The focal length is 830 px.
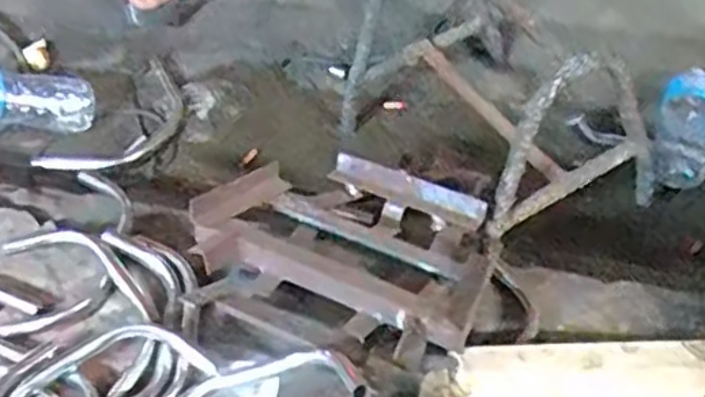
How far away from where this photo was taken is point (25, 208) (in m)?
0.987

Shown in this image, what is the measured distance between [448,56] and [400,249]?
0.430 metres

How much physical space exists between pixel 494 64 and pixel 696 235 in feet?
1.255

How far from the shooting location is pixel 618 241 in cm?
112.8

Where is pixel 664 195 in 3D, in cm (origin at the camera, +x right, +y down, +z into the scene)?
(42.9, -0.5, 114.9)

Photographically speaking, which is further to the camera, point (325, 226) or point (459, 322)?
point (325, 226)

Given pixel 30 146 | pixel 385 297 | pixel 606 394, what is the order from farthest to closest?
pixel 30 146
pixel 385 297
pixel 606 394

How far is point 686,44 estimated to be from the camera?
4.490 ft

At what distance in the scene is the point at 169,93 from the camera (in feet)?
4.192

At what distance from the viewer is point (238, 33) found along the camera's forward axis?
1.336 metres

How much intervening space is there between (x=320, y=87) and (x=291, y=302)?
0.531 meters

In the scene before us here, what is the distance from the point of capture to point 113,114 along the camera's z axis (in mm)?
1247

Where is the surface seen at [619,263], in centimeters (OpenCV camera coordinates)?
(35.9, 8.7, 112.4)

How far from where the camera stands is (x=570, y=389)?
2.567 feet

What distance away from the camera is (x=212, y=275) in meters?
0.863

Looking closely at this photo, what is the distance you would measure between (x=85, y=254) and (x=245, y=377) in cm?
25.4

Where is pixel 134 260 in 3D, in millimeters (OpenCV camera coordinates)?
(-236, 67, 892)

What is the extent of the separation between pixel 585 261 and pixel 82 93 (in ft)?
2.487

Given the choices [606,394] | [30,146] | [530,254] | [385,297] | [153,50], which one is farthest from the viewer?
[153,50]

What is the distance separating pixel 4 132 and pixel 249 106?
0.364 metres

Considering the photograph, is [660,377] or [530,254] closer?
[660,377]

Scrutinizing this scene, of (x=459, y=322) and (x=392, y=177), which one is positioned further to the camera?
(x=392, y=177)

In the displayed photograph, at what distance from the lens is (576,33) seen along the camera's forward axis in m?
1.357
